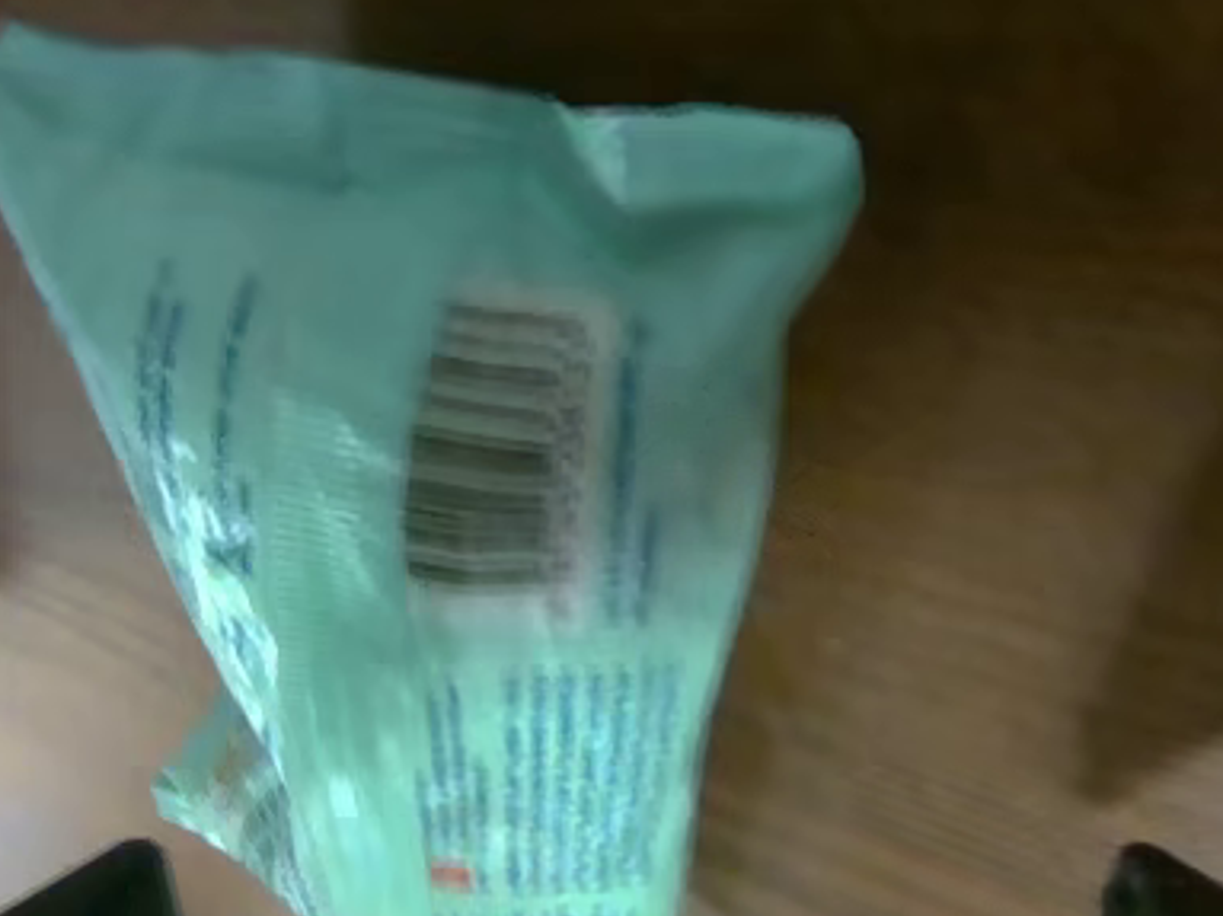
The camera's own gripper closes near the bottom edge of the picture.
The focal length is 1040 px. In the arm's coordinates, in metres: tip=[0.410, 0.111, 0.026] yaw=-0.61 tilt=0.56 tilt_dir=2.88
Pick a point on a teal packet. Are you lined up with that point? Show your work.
Teal packet: at (426, 295)
Where the gripper would land: (779, 675)
Offset right in the image ≈ -0.019 m
Offset up in the image ≈ 0.053 m
Image right, in the arm's axes = (cos(yaw), sin(yaw)) = (cos(-0.61), sin(-0.61)) = (0.820, -0.573)
Image up, in the arm's axes = (-sin(yaw), cos(yaw)) = (0.573, 0.820)
Move = offset right × image right + offset up × image up = -0.019 × (0.820, -0.573) + 0.053 × (0.573, 0.820) = (0.015, 0.054) m
Target = tip + move = (0.410, 0.111) + (0.015, 0.054) = (0.425, 0.165) m
Distance to move = √(0.015² + 0.054²) = 0.056 m
Lined up (within 0.02 m)? 0.056 ≥ 0.02, so no
